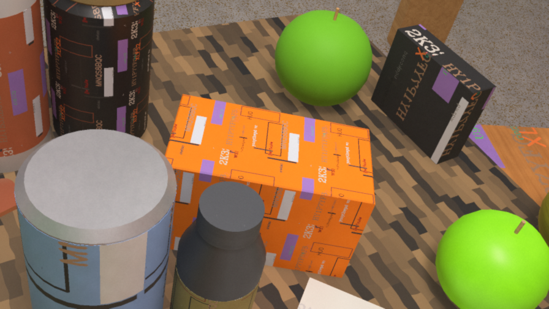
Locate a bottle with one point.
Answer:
(221, 251)

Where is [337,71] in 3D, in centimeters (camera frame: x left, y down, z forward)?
(-4.9, -6.5, 46.9)

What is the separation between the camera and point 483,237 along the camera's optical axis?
35.8cm

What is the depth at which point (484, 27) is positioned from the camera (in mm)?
2424

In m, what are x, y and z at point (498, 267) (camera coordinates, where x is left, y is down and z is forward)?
(-0.130, 0.065, 0.348)

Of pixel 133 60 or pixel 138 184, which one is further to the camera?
pixel 133 60

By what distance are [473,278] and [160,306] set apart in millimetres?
181

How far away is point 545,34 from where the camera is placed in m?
2.480

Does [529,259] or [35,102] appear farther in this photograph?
[35,102]

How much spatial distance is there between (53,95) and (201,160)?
0.135m

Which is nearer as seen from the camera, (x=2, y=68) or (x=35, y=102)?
(x=2, y=68)

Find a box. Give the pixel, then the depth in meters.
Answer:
(431, 92), 0.476 meters

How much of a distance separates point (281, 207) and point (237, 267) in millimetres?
78

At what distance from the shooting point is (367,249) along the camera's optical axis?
41.3 cm

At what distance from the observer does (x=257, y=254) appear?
0.929ft

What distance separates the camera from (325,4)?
7.573 ft

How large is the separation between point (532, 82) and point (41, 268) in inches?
87.03

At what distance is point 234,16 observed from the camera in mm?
2121

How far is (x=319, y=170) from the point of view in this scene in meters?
0.352
